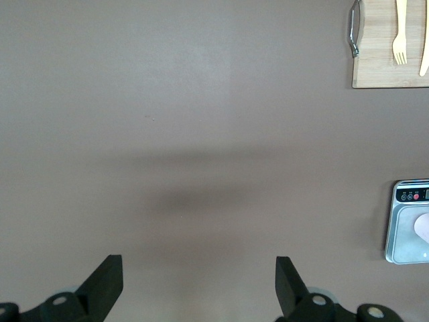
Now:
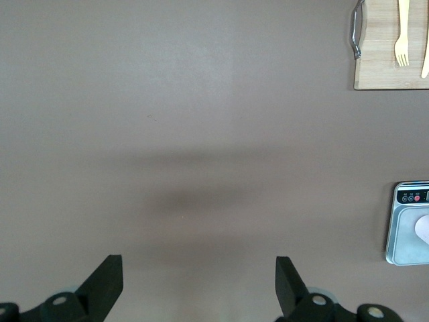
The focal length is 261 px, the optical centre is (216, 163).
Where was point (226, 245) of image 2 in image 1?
[225, 245]
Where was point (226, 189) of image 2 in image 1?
[225, 189]
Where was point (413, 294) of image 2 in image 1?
[413, 293]
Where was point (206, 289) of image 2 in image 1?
[205, 289]
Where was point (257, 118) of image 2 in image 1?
[255, 117]
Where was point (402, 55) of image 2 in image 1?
[400, 53]
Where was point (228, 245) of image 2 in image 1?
[227, 245]
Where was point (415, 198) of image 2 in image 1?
[415, 197]
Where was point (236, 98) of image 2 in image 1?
[234, 97]
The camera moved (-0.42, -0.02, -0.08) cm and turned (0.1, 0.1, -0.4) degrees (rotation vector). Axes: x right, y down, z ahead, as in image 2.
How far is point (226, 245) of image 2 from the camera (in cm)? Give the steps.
In image 1: (225, 245)
Lens distortion: small
Without the rotation = (225, 245) rotated by (-0.1, -0.1, 0.4) degrees = (224, 246)
Disparity in x = 224 - 226 = -2 px, too small to triangulate
Depth ~ 59.2 cm
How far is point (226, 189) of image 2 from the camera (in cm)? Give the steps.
In image 1: (225, 189)
Lens distortion: small
Without the rotation = (225, 189) rotated by (-0.1, -0.1, 0.4) degrees = (224, 190)
Disparity in x = 224 - 226 = -2 px, too small to triangulate
Depth ~ 56.2 cm
